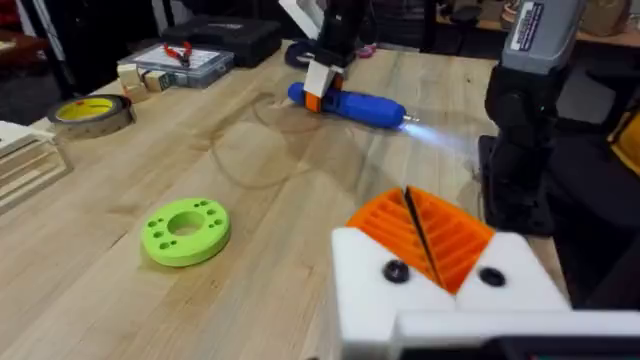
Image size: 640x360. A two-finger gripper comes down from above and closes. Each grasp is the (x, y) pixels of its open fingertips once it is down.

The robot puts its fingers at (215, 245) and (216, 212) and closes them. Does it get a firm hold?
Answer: No

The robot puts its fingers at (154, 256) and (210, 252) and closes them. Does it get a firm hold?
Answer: No

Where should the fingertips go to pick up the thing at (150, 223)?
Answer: [[173, 286], [191, 228]]

